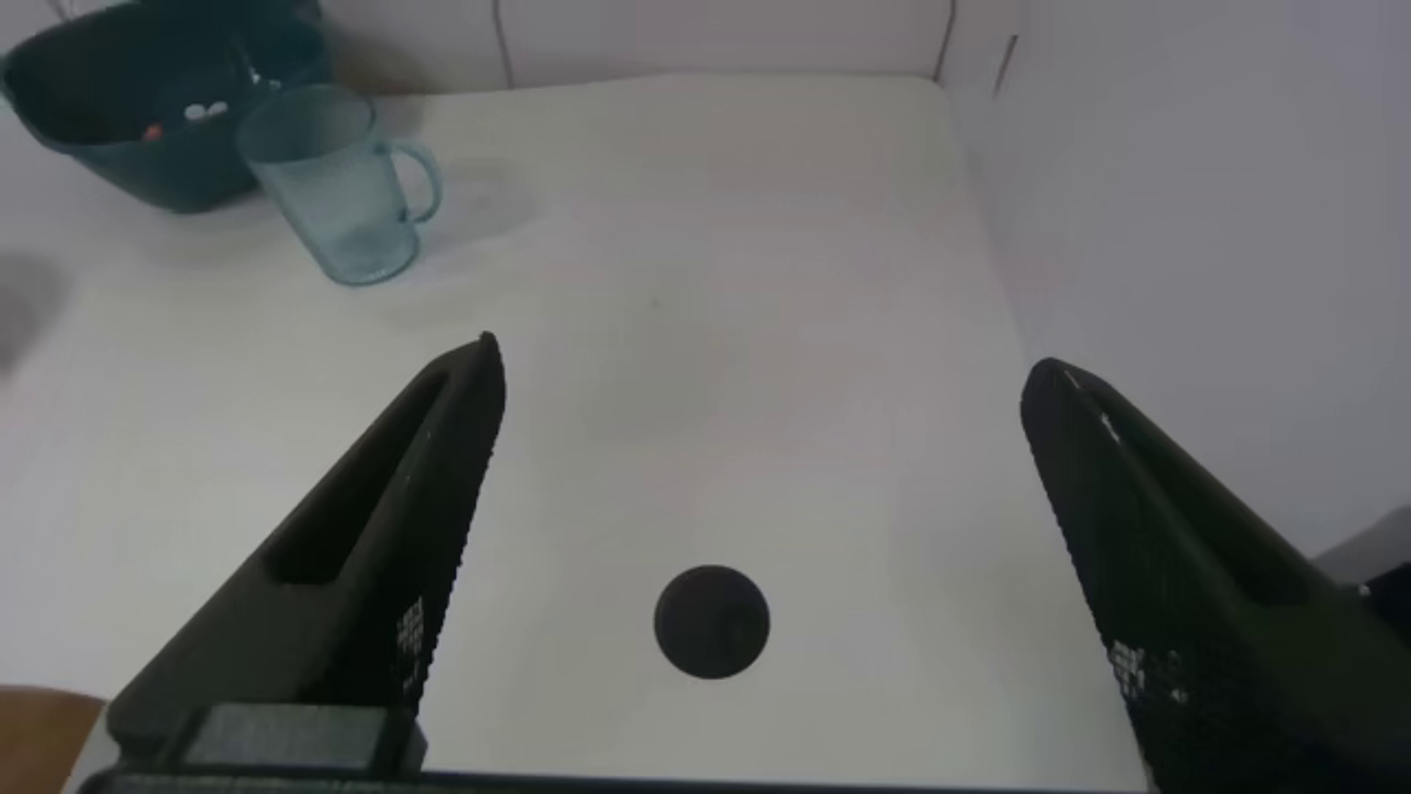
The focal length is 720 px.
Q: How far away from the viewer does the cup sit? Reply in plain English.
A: Somewhere near 46.6 centimeters.
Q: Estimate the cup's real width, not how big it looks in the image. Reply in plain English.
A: Looks like 8.5 centimeters.
